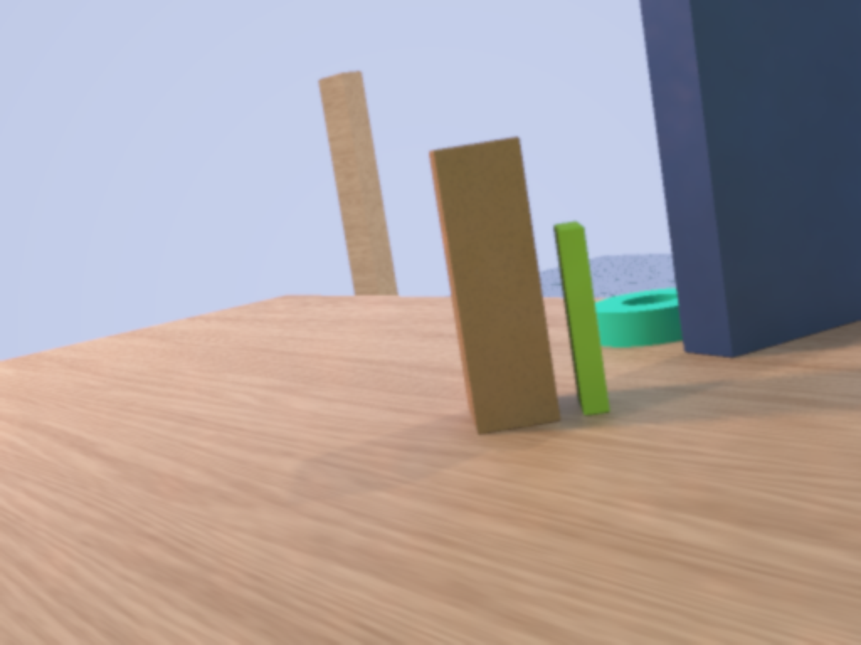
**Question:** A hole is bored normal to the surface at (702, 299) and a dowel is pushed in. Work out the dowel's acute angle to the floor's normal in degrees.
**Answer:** 90

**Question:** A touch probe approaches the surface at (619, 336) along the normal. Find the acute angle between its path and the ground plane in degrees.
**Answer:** 0

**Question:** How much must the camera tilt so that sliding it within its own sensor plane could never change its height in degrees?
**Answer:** 82

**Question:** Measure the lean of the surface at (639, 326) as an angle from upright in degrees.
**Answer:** 0

